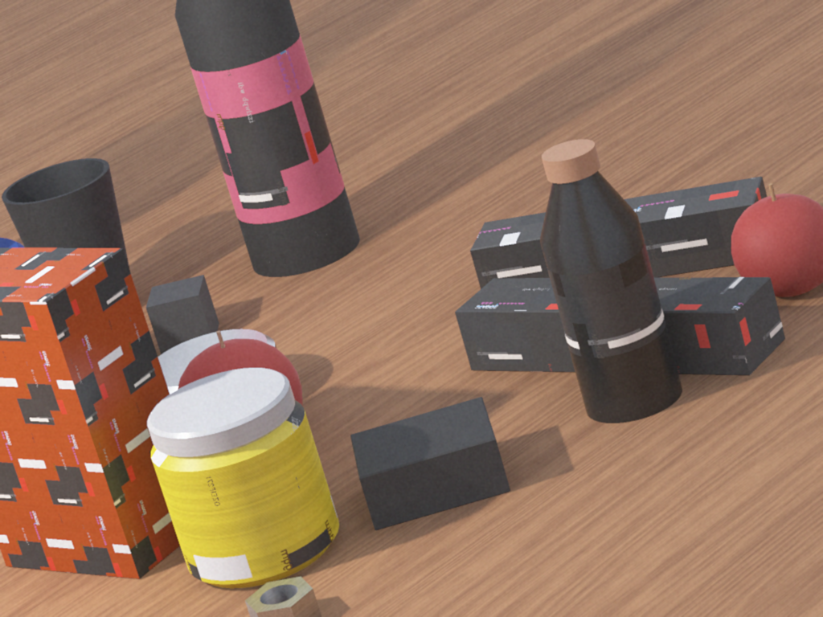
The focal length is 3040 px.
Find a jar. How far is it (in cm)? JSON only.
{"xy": [242, 478], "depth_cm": 159.5}
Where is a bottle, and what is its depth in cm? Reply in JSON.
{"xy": [605, 291], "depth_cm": 166.0}
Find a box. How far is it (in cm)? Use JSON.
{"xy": [78, 417], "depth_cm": 163.7}
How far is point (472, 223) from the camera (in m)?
2.05
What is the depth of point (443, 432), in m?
1.66
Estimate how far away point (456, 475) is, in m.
1.64
